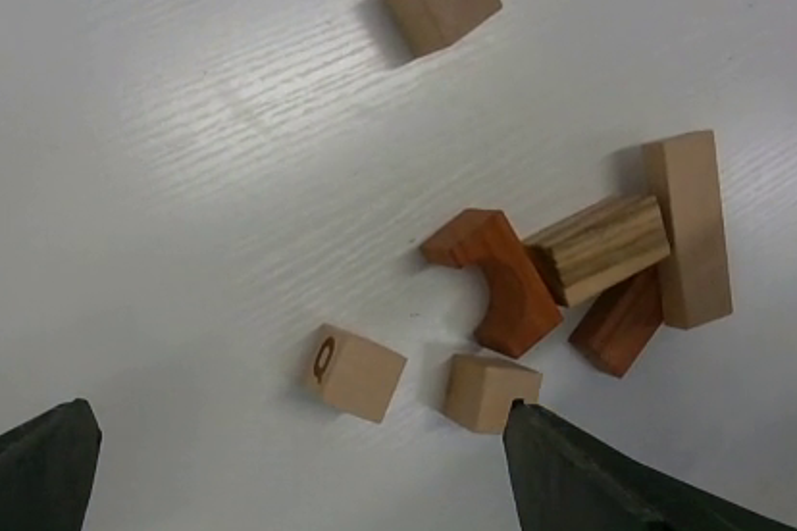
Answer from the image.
> If the light tan wooden block at [351, 370] and the reddish-brown arch block at [480, 239] traded places in a tray, with the reddish-brown arch block at [480, 239] moving to where the light tan wooden block at [351, 370] is, which way in the image would the reddish-brown arch block at [480, 239] move, left or right?
left
> If the reddish-brown arch block at [480, 239] slid into the light tan wooden block at [351, 370], which way would the light tan wooden block at [351, 370] get knocked from the camera's view, left or right?
left
